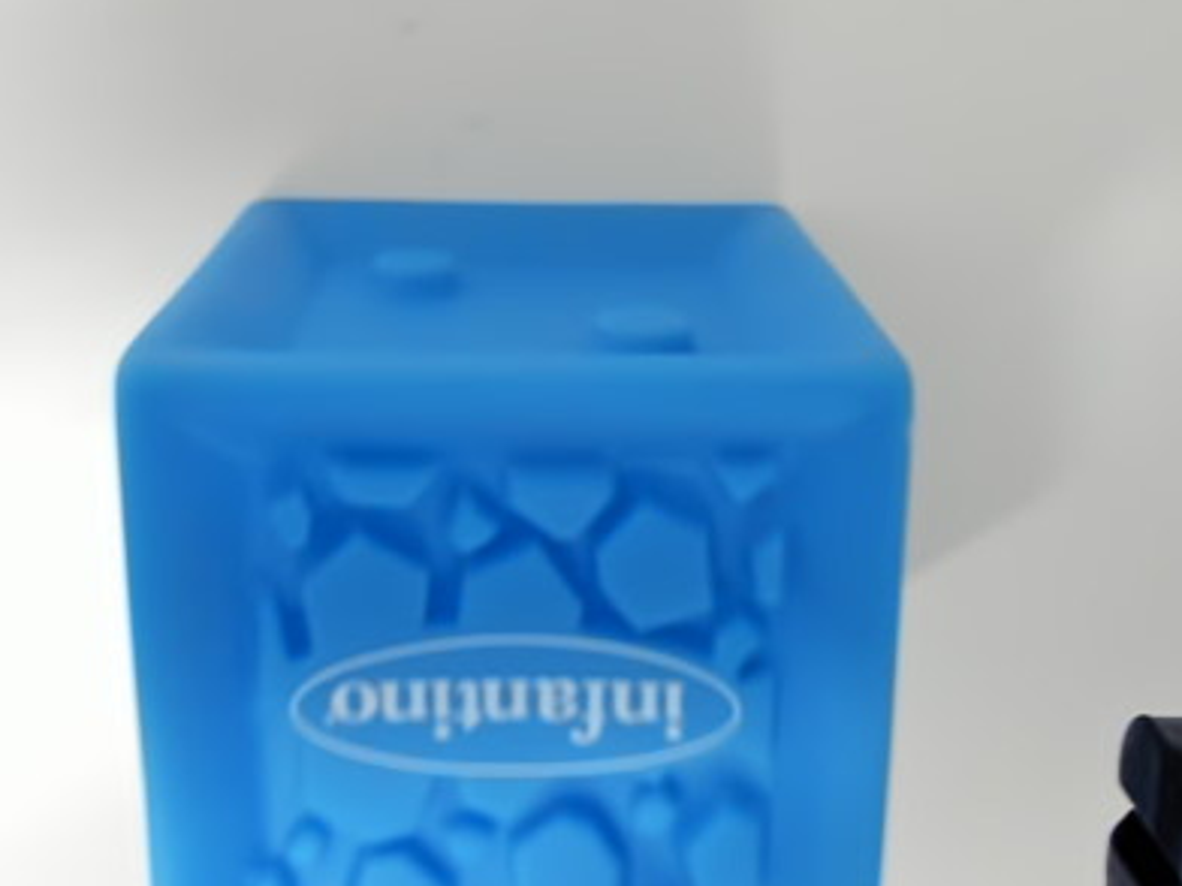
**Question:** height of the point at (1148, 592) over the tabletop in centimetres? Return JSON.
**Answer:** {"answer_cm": 0.0}

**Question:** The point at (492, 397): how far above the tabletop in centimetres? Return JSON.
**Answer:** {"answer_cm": 4.9}

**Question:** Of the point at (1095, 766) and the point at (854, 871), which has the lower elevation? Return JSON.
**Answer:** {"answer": "point at (1095, 766)"}

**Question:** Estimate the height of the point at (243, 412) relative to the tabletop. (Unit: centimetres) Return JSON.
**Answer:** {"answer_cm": 5.0}

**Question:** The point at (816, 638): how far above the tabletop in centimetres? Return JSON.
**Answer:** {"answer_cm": 5.0}

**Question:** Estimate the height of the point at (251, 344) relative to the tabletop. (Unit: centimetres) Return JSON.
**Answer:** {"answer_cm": 4.6}

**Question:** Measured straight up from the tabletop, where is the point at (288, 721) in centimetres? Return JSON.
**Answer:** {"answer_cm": 5.0}

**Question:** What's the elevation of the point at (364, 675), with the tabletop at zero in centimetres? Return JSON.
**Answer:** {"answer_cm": 5.0}

